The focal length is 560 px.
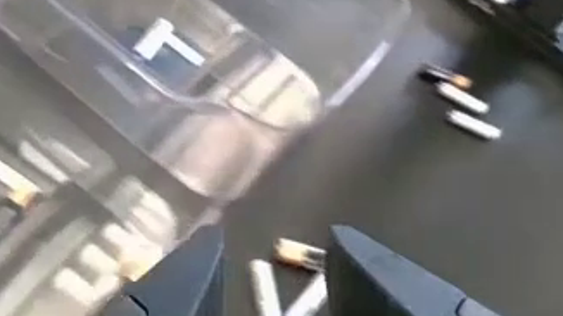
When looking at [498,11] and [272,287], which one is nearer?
[272,287]

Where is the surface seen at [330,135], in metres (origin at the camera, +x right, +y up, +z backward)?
(0.036, 0.017, -0.438)

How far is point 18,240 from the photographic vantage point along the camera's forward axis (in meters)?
0.307

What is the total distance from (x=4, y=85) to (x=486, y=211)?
369 millimetres

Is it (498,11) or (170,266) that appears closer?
(170,266)

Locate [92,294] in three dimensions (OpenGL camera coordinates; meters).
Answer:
(-0.108, -0.078, -0.308)

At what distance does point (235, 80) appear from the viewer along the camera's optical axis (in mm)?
430

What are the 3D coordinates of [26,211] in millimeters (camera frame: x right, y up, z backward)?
(-151, -32, -318)

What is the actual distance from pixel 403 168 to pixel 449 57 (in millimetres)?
153

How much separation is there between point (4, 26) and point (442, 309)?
1.277 ft

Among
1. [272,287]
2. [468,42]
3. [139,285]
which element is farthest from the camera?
[468,42]

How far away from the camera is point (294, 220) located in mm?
385

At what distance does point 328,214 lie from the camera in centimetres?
39.8

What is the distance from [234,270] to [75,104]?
0.505 ft

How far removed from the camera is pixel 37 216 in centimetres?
31.8

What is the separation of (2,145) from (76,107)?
56 mm

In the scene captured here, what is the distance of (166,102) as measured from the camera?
1.297 feet

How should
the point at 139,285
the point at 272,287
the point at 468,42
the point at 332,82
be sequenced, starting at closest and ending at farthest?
1. the point at 139,285
2. the point at 272,287
3. the point at 332,82
4. the point at 468,42

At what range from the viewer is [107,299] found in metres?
0.310

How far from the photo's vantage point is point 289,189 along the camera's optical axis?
1.303ft

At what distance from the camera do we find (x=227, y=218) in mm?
366

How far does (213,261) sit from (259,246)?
0.925 ft

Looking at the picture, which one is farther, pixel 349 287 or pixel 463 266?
pixel 463 266
